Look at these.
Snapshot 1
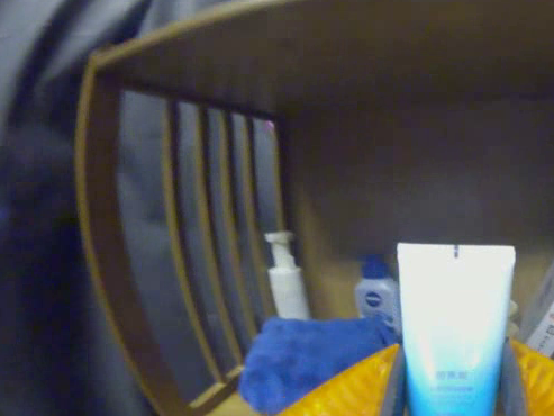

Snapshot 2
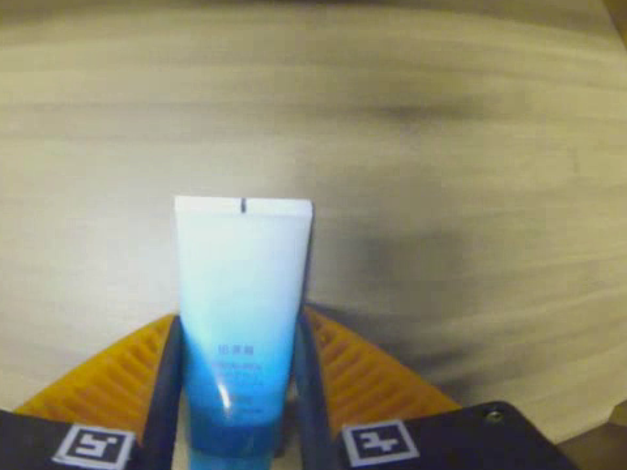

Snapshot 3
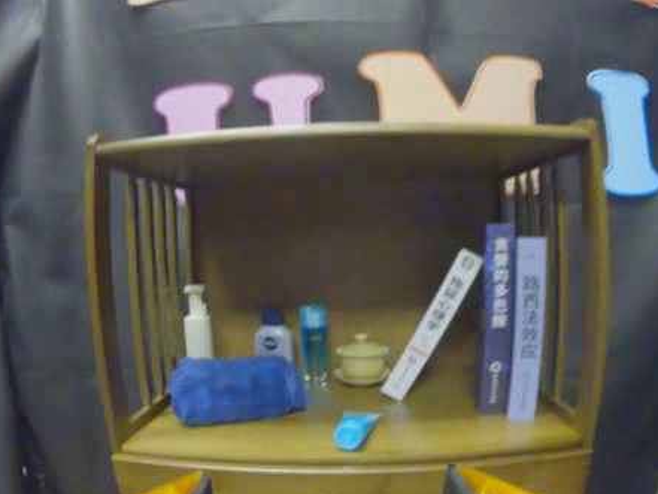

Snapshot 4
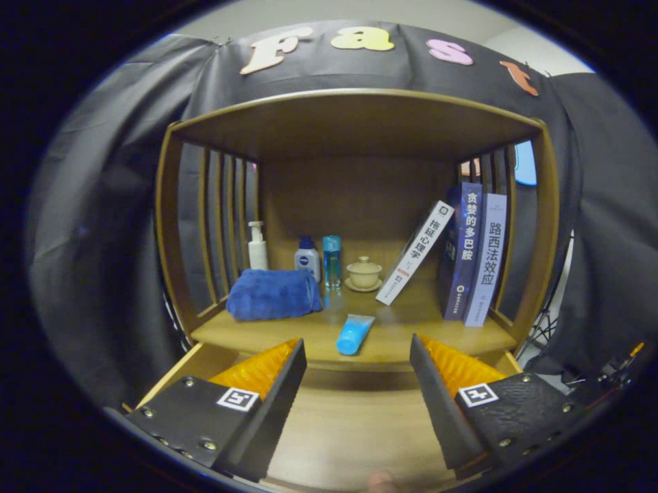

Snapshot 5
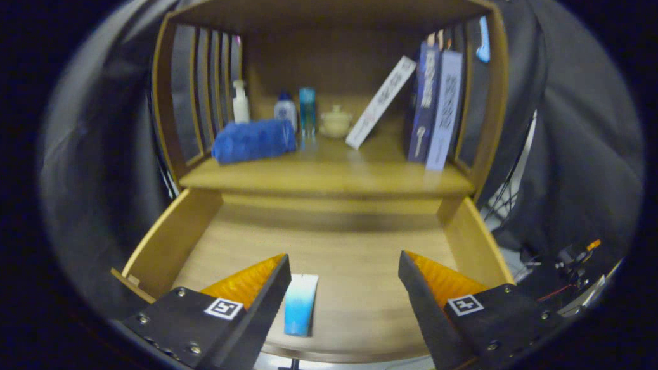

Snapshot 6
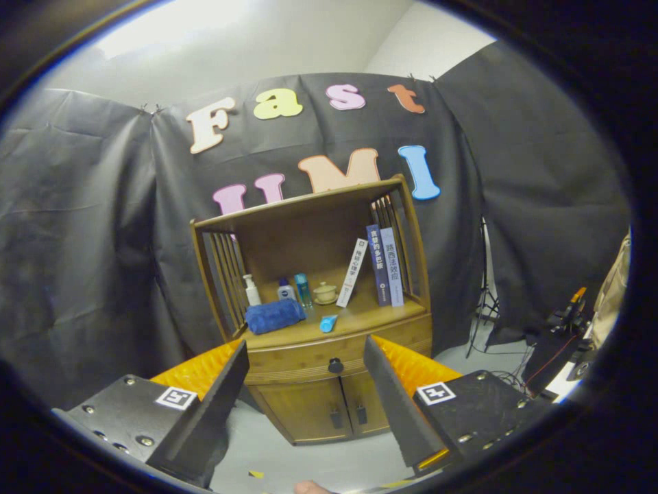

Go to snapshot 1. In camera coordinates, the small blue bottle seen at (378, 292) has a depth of 452 mm.
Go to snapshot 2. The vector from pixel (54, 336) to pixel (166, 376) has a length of 70 mm.
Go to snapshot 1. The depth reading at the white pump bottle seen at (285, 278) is 481 mm.
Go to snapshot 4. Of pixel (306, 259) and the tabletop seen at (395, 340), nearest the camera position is the tabletop seen at (395, 340).
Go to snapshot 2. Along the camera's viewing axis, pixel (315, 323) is 143 mm out.
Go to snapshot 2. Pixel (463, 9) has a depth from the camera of 189 mm.
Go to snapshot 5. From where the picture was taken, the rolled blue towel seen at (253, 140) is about 381 mm away.
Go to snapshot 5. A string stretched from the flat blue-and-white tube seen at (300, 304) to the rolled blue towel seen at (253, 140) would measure 339 mm.
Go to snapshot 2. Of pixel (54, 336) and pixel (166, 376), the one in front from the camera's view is pixel (166, 376).
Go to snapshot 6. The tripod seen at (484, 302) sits 1124 mm from the camera.
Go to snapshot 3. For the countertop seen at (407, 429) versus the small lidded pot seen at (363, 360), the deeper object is the small lidded pot.
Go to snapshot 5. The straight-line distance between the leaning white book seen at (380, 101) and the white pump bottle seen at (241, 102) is 356 mm.
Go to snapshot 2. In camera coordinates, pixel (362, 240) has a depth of 170 mm.
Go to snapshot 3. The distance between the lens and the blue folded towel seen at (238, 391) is 576 mm.
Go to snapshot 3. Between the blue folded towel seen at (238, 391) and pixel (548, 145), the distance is 504 mm.
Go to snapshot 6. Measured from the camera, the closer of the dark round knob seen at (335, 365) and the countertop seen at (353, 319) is the dark round knob.
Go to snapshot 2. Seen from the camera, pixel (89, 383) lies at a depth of 98 mm.
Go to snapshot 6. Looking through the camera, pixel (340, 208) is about 804 mm away.
